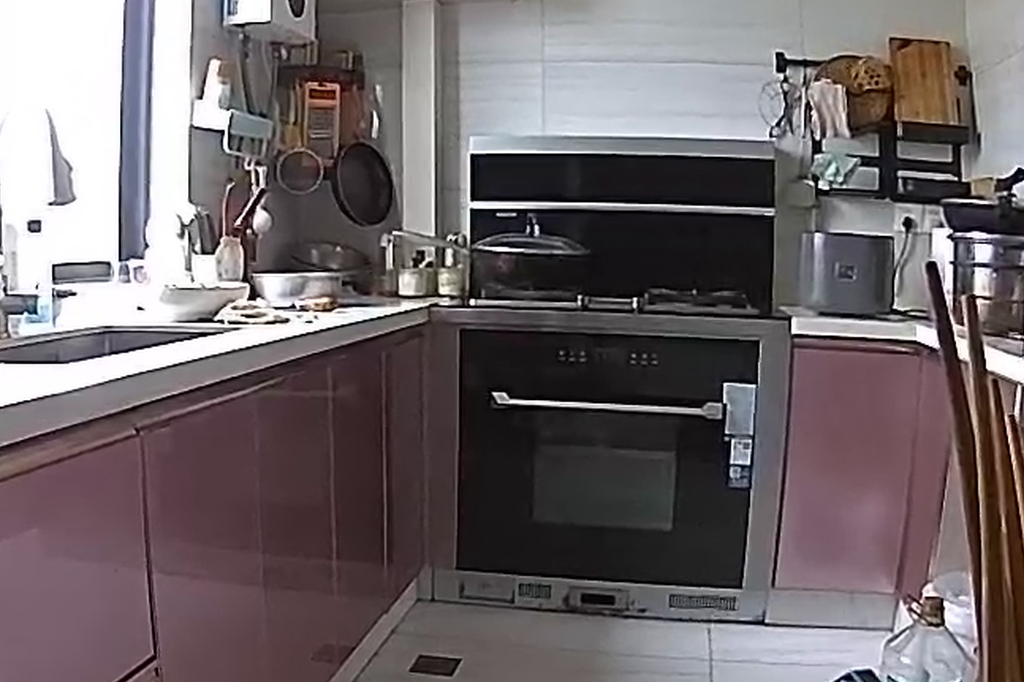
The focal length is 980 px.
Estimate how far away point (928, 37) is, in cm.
253.0
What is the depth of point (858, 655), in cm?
215.6
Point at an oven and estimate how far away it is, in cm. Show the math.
Position in the image: (616, 448)
Edges: (455, 454), (780, 471)
Span in the image = √((780 − 455)² + (471 − 454)²) = 325 px
Physical span ≈ 83.5 cm
Distance from the camera = focal length × physical span ÷ span in the image = 980 × 83.5 ÷ 325 = 251.8 cm
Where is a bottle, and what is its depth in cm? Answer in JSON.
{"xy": [925, 662], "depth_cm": 159.8}
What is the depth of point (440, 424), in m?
2.52
